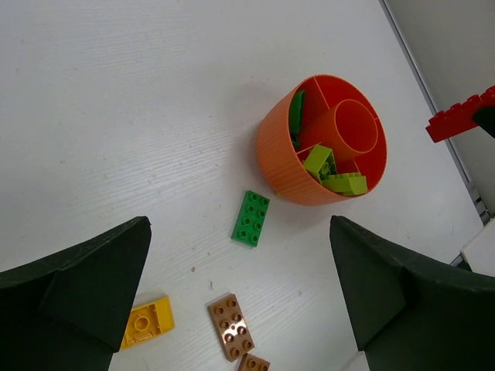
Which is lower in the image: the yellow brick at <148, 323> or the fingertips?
the yellow brick at <148, 323>
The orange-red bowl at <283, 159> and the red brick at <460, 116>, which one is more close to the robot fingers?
orange-red bowl
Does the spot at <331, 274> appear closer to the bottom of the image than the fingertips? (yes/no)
yes
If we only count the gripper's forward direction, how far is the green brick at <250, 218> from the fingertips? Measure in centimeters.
12.4
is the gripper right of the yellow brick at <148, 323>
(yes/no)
yes
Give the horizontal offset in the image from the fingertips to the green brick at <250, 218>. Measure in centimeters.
right by 0.8
